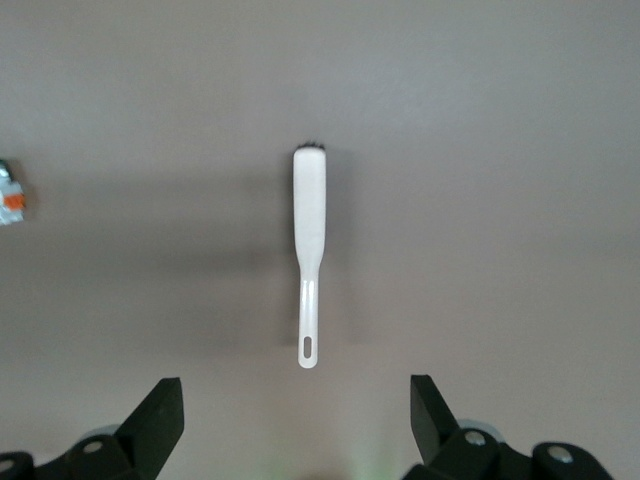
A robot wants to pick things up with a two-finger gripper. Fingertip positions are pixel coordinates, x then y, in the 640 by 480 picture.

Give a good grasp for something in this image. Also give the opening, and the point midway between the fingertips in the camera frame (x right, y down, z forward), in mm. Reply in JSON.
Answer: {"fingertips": [[289, 253], [331, 253]], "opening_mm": 55, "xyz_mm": [-16, 15, 503]}

